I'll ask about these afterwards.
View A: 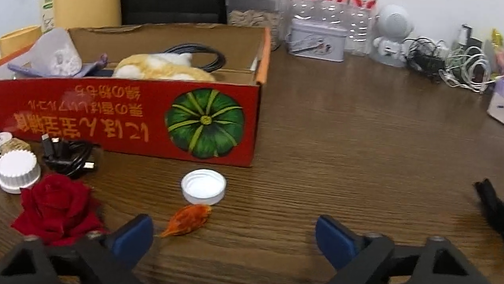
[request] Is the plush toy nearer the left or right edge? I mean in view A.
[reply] left
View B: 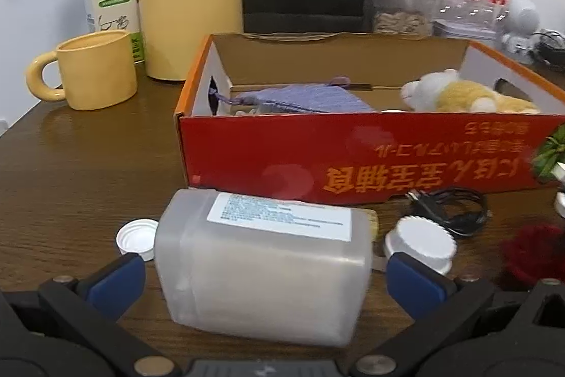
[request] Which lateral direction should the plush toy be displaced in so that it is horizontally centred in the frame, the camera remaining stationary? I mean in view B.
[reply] left
